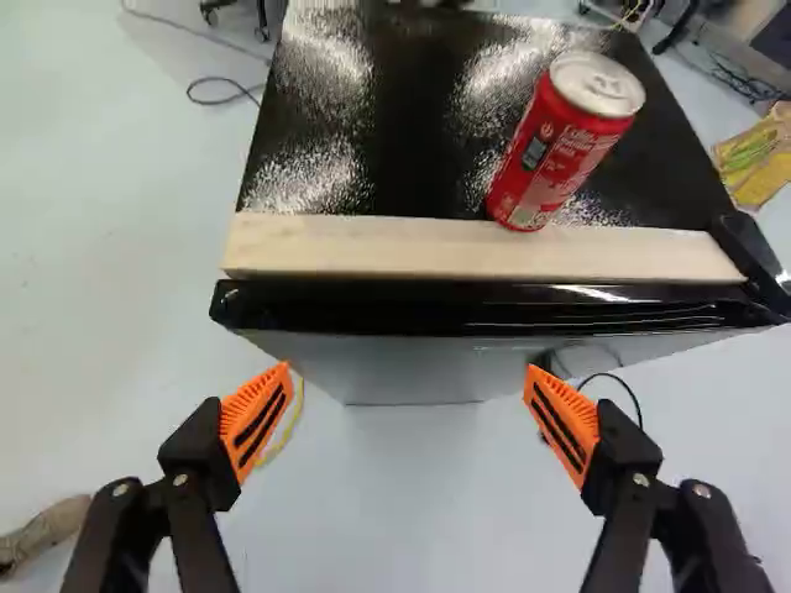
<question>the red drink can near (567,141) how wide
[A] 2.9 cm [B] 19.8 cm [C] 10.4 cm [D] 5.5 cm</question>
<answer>[D] 5.5 cm</answer>
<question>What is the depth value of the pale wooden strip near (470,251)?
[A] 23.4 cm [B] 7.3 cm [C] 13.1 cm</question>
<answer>[A] 23.4 cm</answer>
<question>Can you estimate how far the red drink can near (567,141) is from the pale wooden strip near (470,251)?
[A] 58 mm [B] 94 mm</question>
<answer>[B] 94 mm</answer>
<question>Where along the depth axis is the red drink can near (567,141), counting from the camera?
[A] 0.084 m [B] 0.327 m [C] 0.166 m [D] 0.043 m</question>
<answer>[C] 0.166 m</answer>
